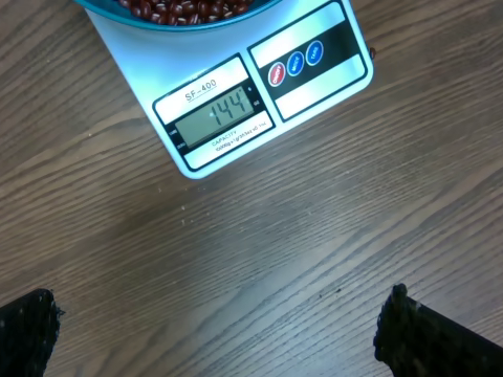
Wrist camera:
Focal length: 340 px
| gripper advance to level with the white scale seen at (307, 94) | 7 inches |
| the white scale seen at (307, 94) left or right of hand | right |
